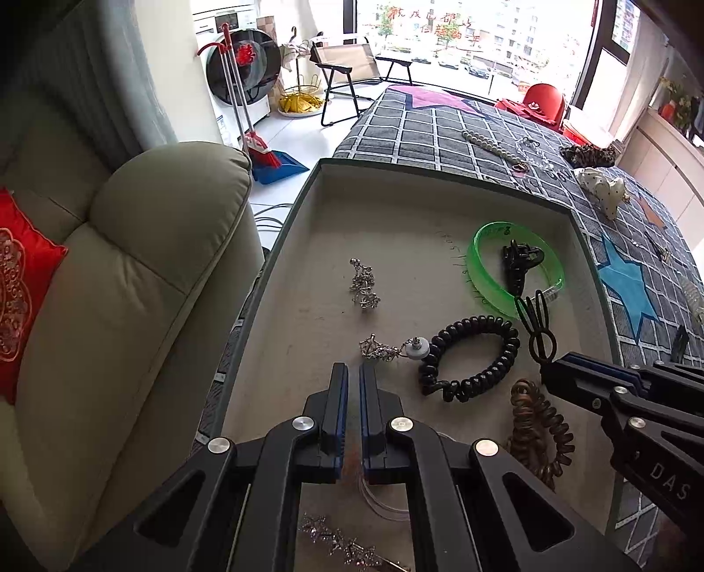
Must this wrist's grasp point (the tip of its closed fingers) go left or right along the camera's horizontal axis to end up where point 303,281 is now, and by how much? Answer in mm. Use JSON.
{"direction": "left", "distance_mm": 30}

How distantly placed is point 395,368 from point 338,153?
218 millimetres

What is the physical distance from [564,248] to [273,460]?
234 millimetres

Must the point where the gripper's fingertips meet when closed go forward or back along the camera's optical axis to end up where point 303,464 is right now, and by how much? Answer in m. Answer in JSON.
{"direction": "back", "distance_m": 0.065}

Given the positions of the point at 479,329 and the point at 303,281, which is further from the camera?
the point at 303,281

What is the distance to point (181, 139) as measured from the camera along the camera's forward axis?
0.619 meters

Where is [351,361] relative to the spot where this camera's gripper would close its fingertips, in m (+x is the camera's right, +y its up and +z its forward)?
(-0.001, 0.004, 0.007)

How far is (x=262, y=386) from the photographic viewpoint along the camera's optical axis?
4.94 inches

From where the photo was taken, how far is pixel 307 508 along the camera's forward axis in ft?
0.327

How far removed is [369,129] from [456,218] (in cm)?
17.9

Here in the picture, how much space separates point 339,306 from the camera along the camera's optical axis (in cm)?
15.3

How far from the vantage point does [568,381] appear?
3.84 inches

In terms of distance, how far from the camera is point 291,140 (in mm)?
1302

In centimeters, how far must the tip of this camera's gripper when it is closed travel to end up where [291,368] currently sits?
3.3

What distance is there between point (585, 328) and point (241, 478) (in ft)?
0.687

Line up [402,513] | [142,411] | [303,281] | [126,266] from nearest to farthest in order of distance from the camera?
[402,513]
[303,281]
[126,266]
[142,411]

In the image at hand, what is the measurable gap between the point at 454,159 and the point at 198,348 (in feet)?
1.436

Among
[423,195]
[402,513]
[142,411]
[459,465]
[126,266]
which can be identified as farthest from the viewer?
[142,411]

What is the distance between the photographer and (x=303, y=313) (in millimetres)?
150

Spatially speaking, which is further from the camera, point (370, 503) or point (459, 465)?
point (370, 503)

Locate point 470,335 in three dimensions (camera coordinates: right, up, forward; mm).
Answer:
(63, -19, 140)

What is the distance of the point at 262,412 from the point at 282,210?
3.289 ft

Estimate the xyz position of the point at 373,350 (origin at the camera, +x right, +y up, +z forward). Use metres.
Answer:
(0.009, -0.025, 0.138)

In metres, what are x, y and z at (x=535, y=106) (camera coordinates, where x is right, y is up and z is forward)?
(1.155, 1.248, 1.105)

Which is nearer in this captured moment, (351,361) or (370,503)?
(370,503)

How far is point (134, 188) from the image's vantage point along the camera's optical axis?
0.320 m

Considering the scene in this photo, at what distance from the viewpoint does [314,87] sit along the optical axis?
145.1cm
